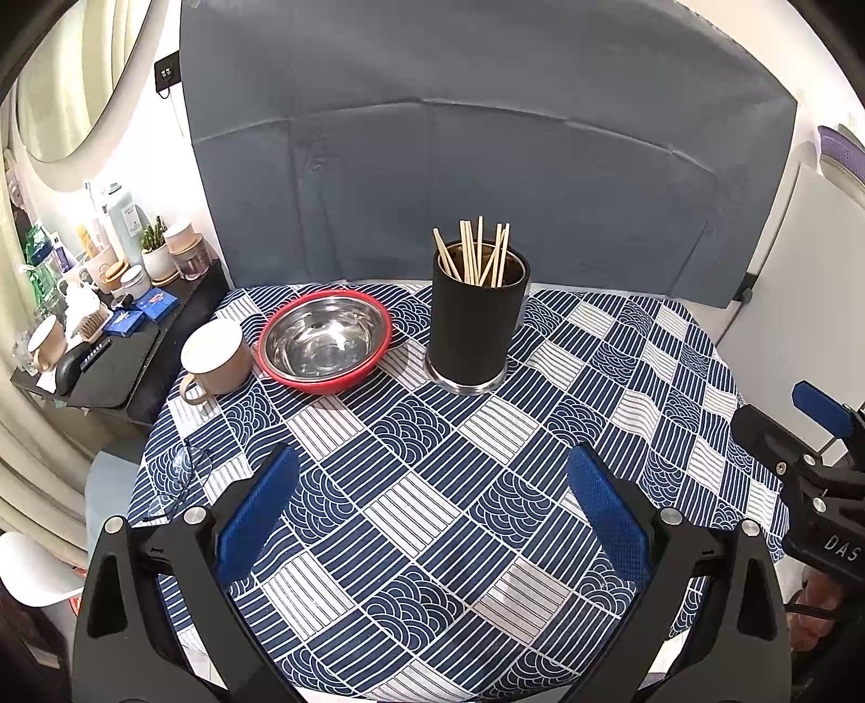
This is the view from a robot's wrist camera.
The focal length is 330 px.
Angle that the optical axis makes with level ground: 47 degrees
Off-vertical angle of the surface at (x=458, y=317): 2 degrees
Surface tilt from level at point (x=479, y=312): 89 degrees
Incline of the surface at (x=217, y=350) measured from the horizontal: 4 degrees
